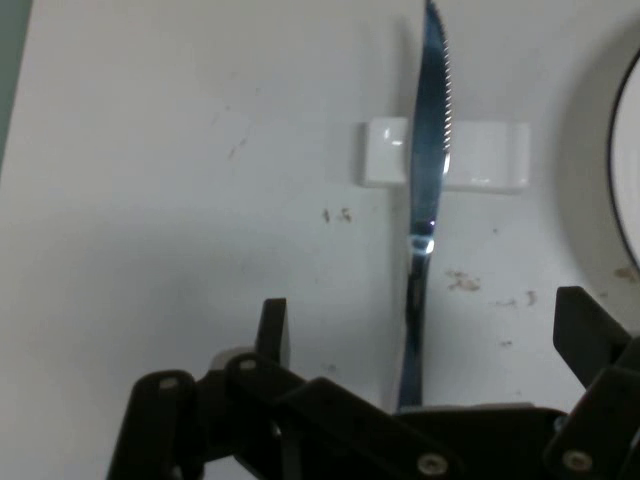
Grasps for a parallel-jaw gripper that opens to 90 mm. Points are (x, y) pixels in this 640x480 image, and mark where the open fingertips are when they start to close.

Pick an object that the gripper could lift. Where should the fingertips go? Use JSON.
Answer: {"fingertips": [[355, 124], [540, 182]]}

